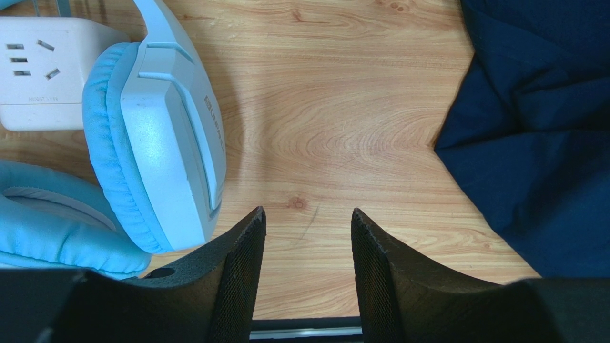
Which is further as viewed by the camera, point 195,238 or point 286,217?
point 286,217

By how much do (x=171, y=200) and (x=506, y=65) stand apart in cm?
26.1

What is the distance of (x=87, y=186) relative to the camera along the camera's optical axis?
220 mm

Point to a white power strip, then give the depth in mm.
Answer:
(43, 78), 160 mm

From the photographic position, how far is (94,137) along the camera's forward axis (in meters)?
0.136

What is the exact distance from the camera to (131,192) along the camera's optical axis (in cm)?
14.8

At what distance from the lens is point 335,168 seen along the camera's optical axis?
253 mm

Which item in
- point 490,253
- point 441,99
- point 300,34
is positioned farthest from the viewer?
point 490,253

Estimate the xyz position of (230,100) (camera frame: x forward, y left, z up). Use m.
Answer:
(0.229, 0.058, 0.055)

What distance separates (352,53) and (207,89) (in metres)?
0.112

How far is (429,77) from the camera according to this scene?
241 millimetres

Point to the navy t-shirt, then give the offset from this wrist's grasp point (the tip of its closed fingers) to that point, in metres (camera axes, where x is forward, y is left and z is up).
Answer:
[530,143], offset (0.108, -0.187, 0.045)

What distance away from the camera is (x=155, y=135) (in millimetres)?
141

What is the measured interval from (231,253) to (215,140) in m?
0.100

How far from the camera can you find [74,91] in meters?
0.163

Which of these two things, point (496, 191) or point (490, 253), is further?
point (490, 253)

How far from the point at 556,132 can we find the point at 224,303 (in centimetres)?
29.8

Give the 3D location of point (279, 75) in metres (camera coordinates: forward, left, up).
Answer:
(0.228, 0.022, 0.073)

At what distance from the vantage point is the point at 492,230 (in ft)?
0.943
